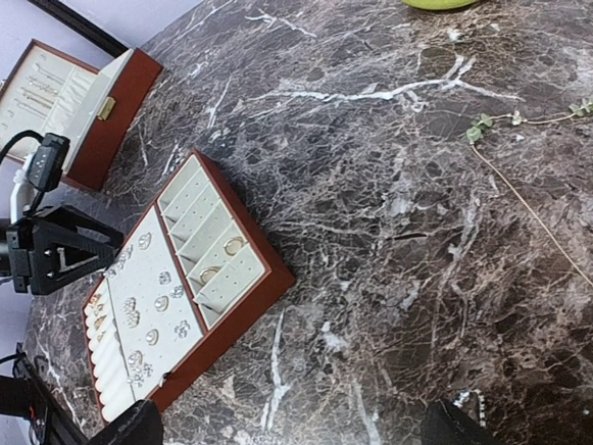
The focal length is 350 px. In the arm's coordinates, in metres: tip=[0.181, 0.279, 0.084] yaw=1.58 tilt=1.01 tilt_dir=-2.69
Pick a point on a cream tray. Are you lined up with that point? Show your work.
Cream tray: at (196, 273)
Where the gripper would land if lowered vertically: (382, 408)
Gap right in the image: about -0.114 m
Gap up in the image: about 0.087 m
Image right, in the arm's axes = (cos(yaw), sin(yaw)) = (cos(1.58), sin(1.58)) = (-0.009, 1.000)
Image up, in the arm's axes = (-sin(yaw), cos(yaw)) = (-1.000, -0.009)
Move = gap right * image right + gap up * image up = -0.114 * (-0.009, 1.000) + 0.087 * (-1.000, -0.009) = (-0.086, -0.115) m
Goal = tip + move = (0.181, 0.279) + (-0.086, -0.115) = (0.095, 0.164) m
Distance to move = sqrt((-0.086)^2 + (-0.115)^2) = 0.144 m
Lined up (within 0.02 m)? 0.144 >= 0.02, so no
